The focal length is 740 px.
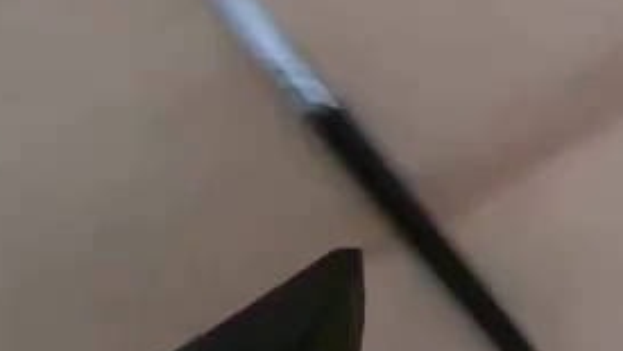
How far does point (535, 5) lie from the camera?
0.134 meters

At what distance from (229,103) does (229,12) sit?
0.015 meters

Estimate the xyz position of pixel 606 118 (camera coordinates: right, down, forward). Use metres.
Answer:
(0.058, -0.011, 0.137)

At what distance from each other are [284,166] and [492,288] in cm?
4.6

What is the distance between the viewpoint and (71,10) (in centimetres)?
12.9

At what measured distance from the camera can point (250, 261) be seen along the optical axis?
134 millimetres

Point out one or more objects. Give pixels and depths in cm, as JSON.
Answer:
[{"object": "thin dark makeup brush", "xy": [388, 207], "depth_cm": 13.5}]

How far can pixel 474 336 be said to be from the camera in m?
0.138

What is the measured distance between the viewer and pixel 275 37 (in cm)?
13.1

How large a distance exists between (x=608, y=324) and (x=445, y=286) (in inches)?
1.41

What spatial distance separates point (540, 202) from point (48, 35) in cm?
9.1

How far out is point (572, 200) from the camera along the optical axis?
138 mm

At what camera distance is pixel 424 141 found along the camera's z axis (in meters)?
0.135

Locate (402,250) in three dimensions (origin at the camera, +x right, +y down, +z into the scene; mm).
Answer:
(17, 14, 136)

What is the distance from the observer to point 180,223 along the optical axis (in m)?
0.133
